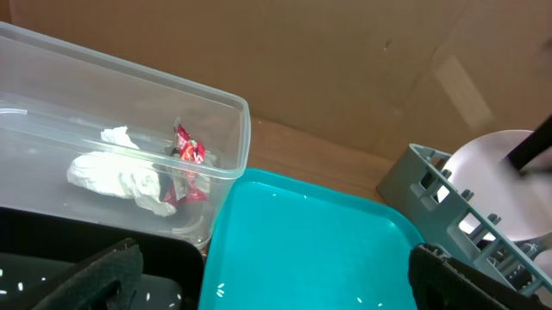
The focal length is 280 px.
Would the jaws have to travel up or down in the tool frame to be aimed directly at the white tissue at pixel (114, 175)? It's down in the gripper's frame.
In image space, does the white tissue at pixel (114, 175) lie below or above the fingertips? In the photo, the white tissue at pixel (114, 175) is above the fingertips.
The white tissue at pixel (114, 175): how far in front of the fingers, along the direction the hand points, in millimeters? 170 millimeters more.
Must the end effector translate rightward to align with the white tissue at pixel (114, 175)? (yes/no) no
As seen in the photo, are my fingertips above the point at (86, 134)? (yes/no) No.
